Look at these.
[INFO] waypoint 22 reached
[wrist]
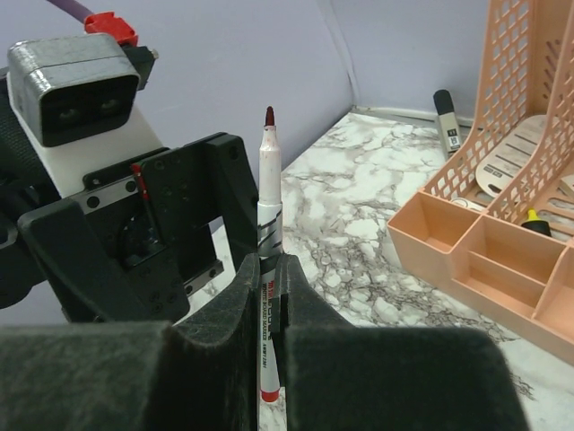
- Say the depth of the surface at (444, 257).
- 0.365 m
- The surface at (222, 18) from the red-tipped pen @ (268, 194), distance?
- 0.587 m
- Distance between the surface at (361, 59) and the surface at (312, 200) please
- 0.327 m
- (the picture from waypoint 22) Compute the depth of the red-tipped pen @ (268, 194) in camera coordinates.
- 0.135 m
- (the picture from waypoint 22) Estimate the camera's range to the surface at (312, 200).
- 0.644 m
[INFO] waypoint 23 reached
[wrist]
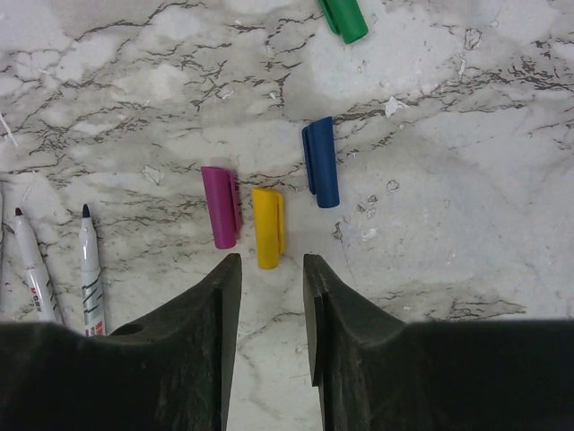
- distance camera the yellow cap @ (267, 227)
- 0.175 m
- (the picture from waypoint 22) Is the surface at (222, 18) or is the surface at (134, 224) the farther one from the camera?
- the surface at (222, 18)
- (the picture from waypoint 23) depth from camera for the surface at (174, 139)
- 0.174 m
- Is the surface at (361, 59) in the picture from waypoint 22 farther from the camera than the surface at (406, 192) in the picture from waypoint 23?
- yes
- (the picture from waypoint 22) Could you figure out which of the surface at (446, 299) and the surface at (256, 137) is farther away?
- the surface at (256, 137)
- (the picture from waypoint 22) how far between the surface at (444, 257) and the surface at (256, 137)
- 0.474 m
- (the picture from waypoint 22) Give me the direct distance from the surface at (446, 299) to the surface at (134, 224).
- 0.366 m
